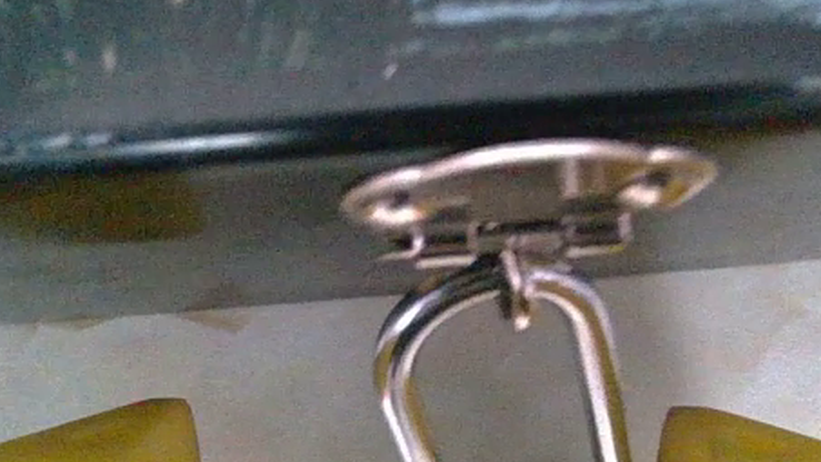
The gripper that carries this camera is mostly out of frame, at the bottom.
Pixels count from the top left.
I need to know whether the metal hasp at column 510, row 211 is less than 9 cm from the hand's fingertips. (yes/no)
Yes
